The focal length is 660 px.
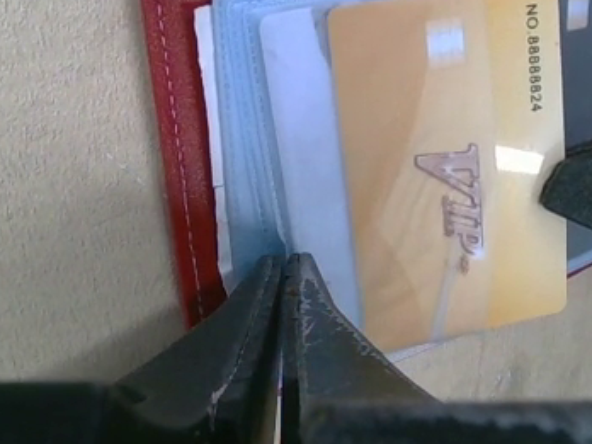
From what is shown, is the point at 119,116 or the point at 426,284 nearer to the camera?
the point at 119,116

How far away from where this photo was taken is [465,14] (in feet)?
0.469

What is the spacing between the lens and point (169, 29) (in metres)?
0.130

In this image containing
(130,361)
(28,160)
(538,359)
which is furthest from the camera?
(538,359)

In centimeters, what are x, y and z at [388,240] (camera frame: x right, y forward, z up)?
(2.2, 15.7, -0.4)

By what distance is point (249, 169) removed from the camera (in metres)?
0.142

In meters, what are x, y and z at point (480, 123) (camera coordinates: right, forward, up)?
(0.043, 0.151, 0.023)

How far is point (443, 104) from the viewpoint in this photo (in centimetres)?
14.8

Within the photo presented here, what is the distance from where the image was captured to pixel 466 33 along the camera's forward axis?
0.144 meters

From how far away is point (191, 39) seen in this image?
0.132m

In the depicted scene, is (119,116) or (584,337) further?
(584,337)

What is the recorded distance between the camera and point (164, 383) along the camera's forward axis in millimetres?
80

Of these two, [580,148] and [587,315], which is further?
[587,315]

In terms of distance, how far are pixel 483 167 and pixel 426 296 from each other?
0.113 feet

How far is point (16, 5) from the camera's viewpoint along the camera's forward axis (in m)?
0.119

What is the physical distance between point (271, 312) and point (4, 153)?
6.0 cm

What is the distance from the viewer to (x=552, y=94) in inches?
5.91

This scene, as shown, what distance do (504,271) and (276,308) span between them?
0.073m

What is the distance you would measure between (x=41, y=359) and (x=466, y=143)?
0.338 ft

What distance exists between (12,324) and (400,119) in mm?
91

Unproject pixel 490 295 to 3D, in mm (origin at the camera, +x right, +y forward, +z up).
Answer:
(48, 164, -18)

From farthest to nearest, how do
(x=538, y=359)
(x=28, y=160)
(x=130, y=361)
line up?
(x=538, y=359) → (x=130, y=361) → (x=28, y=160)

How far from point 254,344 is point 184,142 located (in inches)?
2.23
